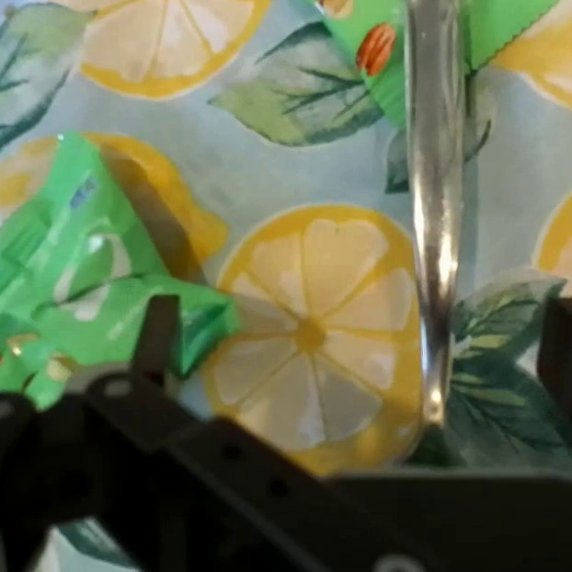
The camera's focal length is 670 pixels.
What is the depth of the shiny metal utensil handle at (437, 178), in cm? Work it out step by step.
Physical size ≈ 1.4 cm
Endpoints: (409, 178), (462, 178)
Apparent size = 462 − 409 = 53 px
Distance = focal length × physical size / apparent size = 670 × 1.4 / 53 = 17.7 cm
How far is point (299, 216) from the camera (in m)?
0.203
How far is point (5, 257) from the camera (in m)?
0.185
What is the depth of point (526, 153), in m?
0.193
